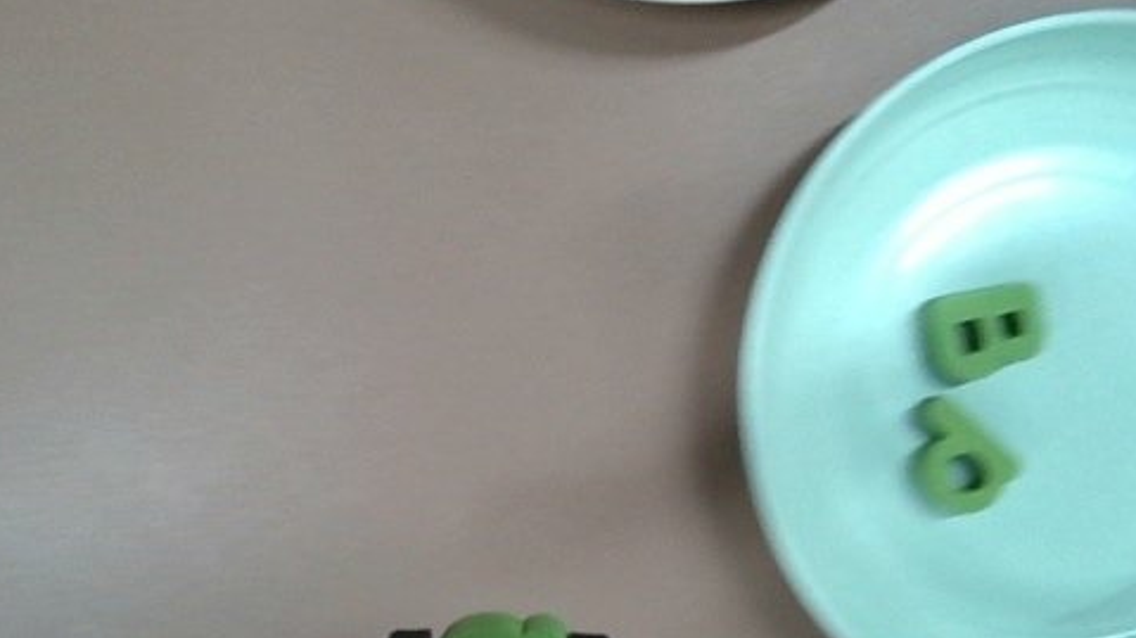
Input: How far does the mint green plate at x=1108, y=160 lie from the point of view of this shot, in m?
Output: 0.259 meters
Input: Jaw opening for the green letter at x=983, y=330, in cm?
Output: 2.3 centimeters
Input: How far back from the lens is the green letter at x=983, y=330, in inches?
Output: 10.1 inches
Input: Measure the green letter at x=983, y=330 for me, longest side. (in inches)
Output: 1.3 inches
